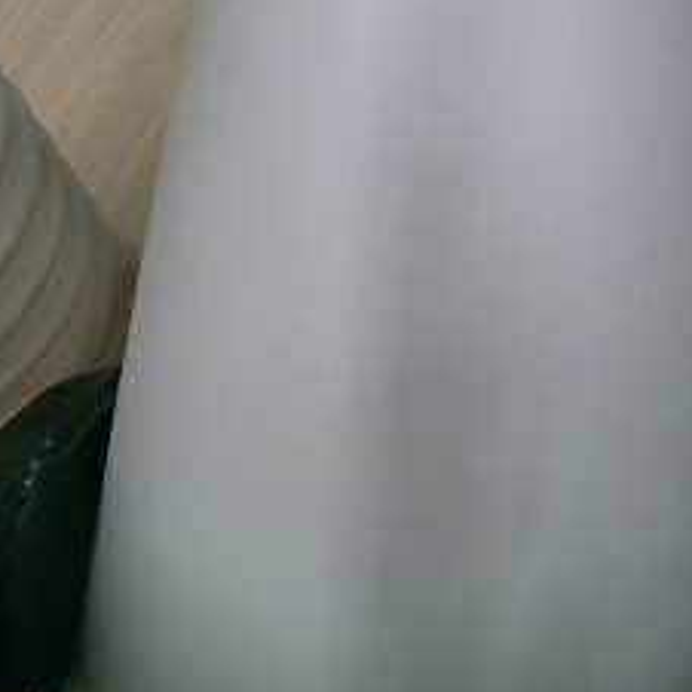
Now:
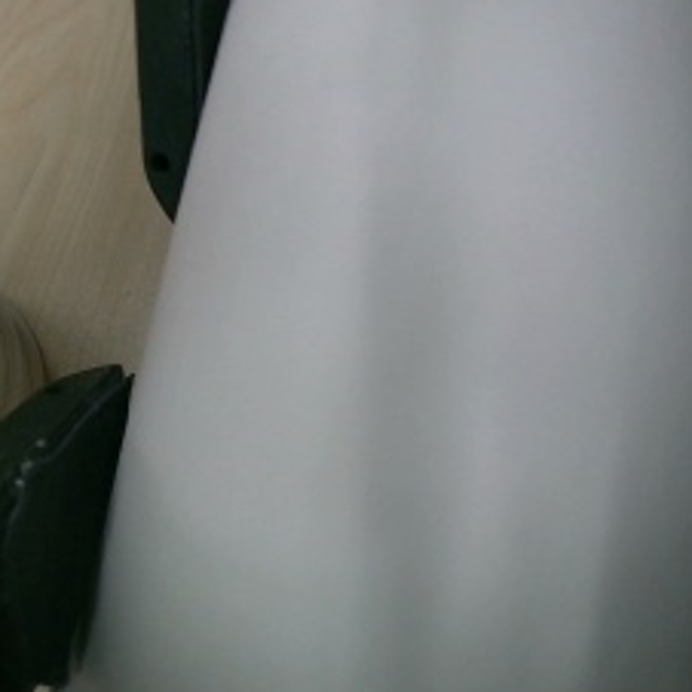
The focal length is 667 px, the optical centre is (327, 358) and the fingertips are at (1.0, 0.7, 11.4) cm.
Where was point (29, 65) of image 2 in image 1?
[148, 28]
